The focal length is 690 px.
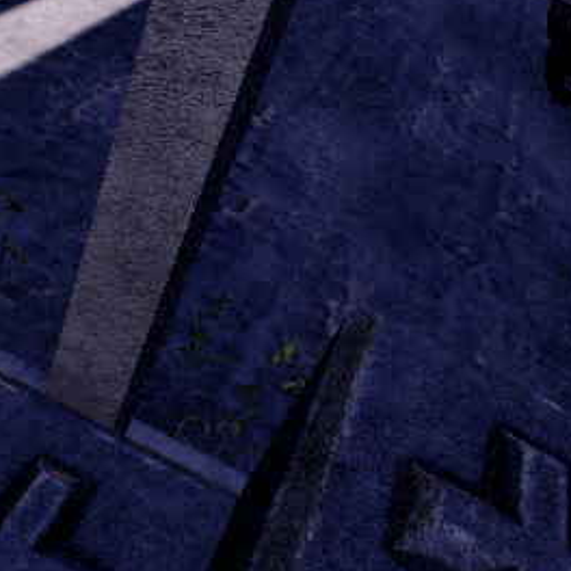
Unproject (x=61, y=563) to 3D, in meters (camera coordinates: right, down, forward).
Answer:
(-0.57, 0.70, 2.16)

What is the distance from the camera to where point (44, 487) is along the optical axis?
2254mm

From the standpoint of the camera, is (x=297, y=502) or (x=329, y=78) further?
(x=329, y=78)

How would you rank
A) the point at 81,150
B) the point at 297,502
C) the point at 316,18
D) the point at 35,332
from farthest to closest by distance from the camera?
the point at 316,18, the point at 81,150, the point at 35,332, the point at 297,502

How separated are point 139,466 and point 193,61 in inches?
54.4

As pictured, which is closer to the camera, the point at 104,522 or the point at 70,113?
the point at 104,522

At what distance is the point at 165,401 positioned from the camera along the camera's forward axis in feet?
14.0

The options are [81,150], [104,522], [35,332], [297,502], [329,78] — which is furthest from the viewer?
[329,78]

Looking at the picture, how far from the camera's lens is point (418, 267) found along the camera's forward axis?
5.85 meters

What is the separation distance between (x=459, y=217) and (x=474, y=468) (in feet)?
17.3

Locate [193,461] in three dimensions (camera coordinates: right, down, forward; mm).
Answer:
(-400, 771, 3597)

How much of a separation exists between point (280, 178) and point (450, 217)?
176 centimetres

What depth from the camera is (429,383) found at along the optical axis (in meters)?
1.65

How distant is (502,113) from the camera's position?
330 inches

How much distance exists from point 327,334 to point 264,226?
999 millimetres

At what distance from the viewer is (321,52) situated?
750cm

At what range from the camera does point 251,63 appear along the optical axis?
1.54m

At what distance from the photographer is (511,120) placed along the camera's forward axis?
8.36 metres

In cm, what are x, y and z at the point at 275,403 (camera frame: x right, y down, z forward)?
(-3, 67, 454)

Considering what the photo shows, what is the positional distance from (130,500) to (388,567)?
120 cm

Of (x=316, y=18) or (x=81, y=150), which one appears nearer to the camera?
(x=81, y=150)

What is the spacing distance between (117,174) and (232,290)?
10.2 ft

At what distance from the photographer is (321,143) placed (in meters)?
6.40
